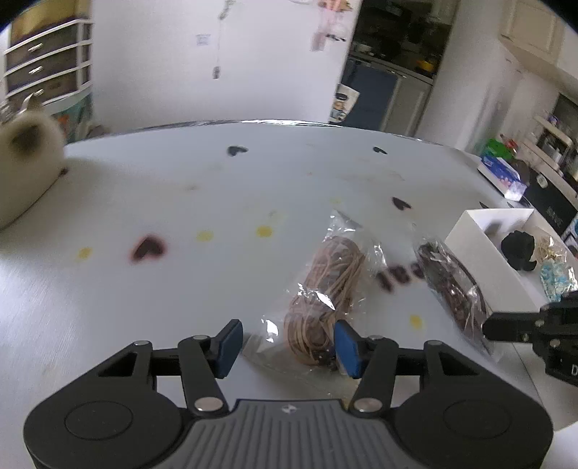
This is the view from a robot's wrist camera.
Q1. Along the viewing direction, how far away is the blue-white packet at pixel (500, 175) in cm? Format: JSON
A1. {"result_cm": 46.7}

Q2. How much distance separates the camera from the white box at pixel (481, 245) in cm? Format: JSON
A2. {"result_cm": 22.6}

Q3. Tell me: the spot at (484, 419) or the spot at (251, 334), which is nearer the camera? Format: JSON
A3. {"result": "spot at (484, 419)"}

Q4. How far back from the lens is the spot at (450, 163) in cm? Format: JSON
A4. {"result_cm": 50.5}

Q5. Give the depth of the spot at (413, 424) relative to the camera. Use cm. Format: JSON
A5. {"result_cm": 4.9}

